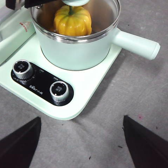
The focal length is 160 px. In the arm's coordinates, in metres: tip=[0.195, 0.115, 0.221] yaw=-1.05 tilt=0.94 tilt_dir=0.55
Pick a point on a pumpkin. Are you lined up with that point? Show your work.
Pumpkin: at (72, 20)
Spot straight below the gripper: (84, 157)
Offset right in the picture ~ -0.023 m
Offset up in the picture ~ 0.232 m
Picture right, in the arm's axes = (cos(yaw), sin(yaw)) = (cos(-1.05), sin(-1.05)) = (0.498, -0.867)
Picture up, in the arm's axes = (-sin(yaw), cos(yaw)) = (0.867, 0.498)
Move = offset right * picture right + offset up * picture up = -0.023 * (0.498, -0.867) + 0.232 * (0.867, 0.498) = (0.190, 0.135) m
Goal = tip + move = (0.195, 0.115) + (0.190, 0.135) = (0.385, 0.250) m
Distance to move = sqrt(0.190**2 + 0.135**2) = 0.233 m
Lined up (within 0.02 m)? 0.233 >= 0.02, so no
